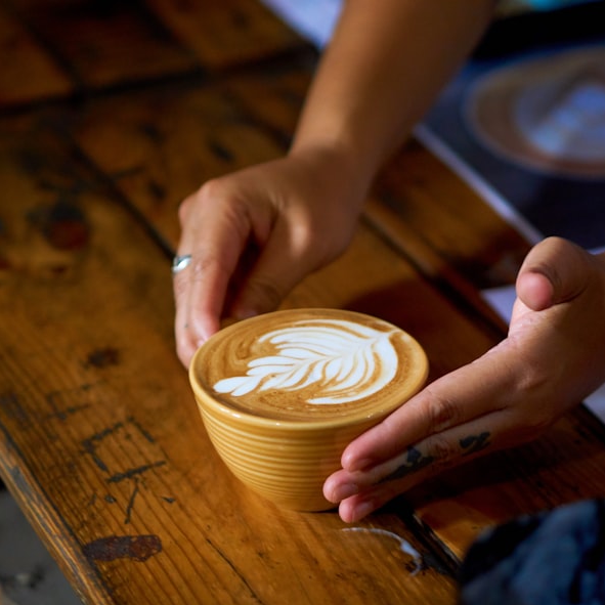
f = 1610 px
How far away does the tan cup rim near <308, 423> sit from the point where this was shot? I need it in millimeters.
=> The camera is 679 mm from the tan cup rim near <308, 423>.
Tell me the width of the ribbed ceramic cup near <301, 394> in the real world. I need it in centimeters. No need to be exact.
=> Around 10 cm, I'd say.
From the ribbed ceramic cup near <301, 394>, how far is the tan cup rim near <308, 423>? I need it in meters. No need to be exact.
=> Roughly 0.03 m.
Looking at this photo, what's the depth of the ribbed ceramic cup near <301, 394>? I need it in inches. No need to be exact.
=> Roughly 28 in.
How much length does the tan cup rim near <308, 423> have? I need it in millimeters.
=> About 101 mm.
